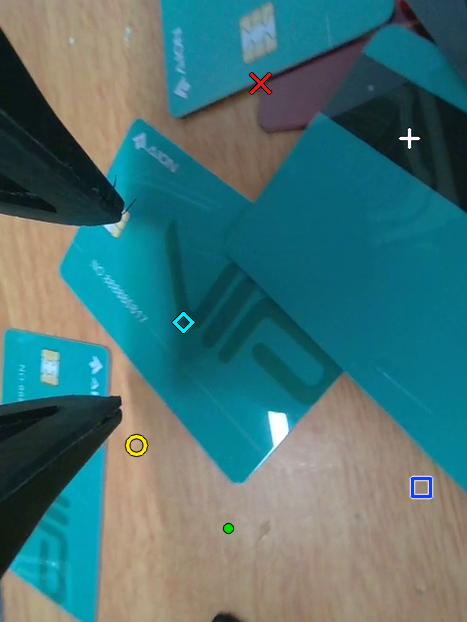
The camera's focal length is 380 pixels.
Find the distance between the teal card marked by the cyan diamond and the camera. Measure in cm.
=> approx. 9.5cm
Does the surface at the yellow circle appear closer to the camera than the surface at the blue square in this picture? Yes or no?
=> no
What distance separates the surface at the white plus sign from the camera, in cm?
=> approx. 6.8cm
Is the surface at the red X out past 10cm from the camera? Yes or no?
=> no
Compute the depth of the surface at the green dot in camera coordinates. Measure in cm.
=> approx. 9.0cm
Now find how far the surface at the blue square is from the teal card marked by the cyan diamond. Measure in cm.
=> approx. 6.1cm
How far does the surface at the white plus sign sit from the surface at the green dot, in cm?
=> approx. 9.2cm
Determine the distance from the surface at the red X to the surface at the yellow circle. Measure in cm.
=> approx. 9.6cm
